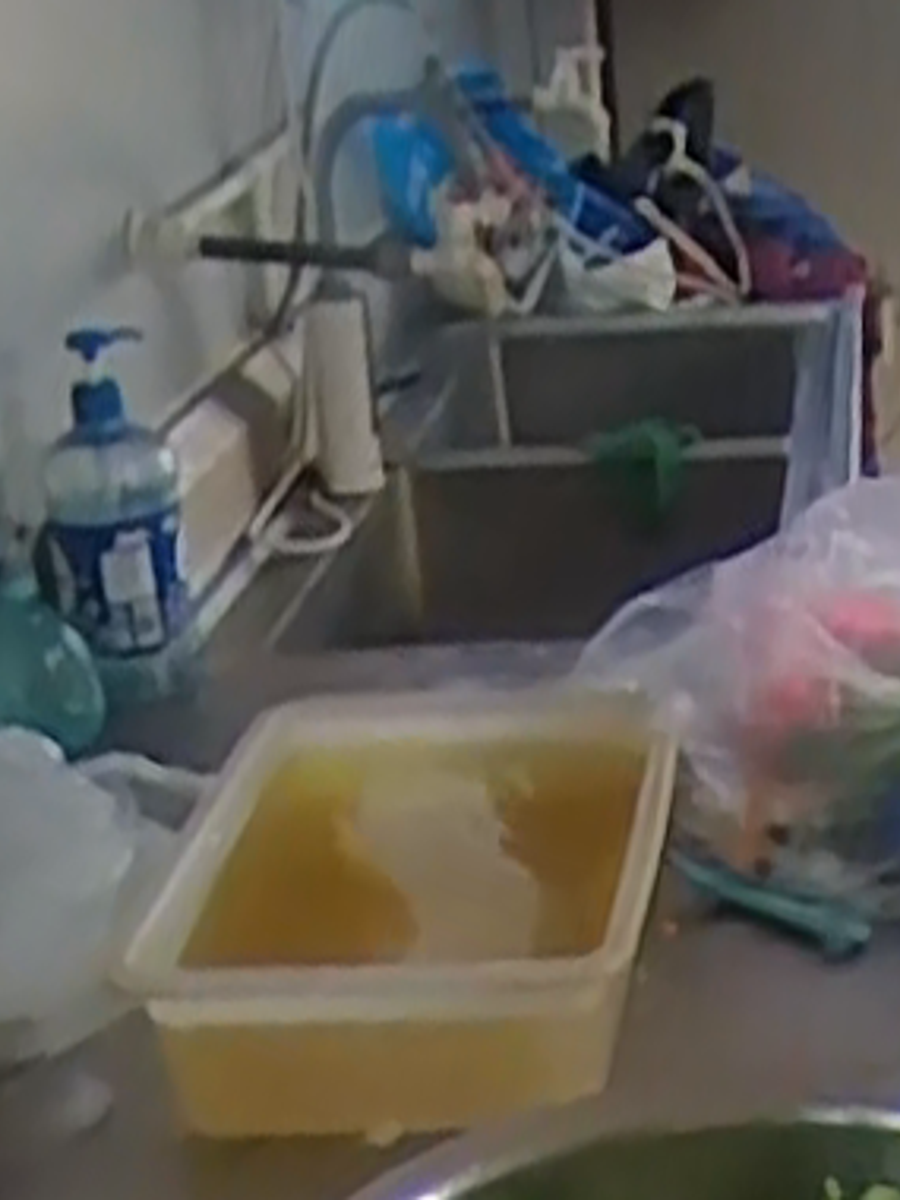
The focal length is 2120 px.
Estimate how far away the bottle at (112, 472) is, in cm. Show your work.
Edges: (92, 327), (118, 656)
Real span ≈ 22.3 cm
Span in pixels = √((118 - 92)² + (656 - 327)²) = 330 px
Distance = focal length × real span / span in pixels = 2120 × 22.3 / 330 = 143.3 cm
